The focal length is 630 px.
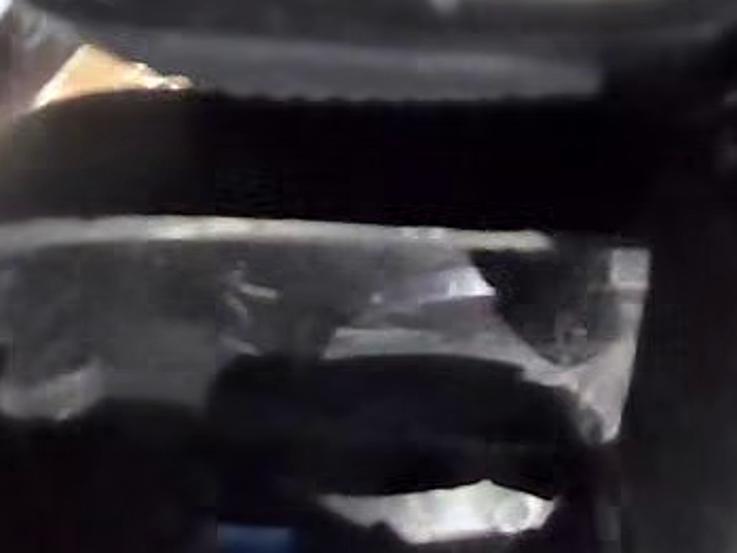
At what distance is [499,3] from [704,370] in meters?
0.034

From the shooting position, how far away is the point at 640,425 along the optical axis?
0.201 feet

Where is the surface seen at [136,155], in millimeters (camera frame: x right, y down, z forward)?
(-24, -13, 73)

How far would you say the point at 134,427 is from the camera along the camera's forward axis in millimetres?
118

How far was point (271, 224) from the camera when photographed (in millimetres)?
70

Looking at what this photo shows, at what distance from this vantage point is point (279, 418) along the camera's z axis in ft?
0.382

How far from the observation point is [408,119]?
0.069m

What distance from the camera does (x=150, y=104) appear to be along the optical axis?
76 millimetres

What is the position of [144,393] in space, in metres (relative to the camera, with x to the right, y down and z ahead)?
(-0.035, 0.019, 0.114)

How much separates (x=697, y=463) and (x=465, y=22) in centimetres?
4.1

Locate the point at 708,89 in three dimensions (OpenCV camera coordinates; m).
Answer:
(0.028, -0.015, 0.047)

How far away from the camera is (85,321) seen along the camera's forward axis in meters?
0.104

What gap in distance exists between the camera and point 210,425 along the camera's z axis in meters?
0.118

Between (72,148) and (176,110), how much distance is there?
0.011 m

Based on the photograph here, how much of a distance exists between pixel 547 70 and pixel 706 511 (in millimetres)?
39

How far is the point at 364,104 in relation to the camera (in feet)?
0.229

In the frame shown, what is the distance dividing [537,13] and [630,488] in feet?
0.163
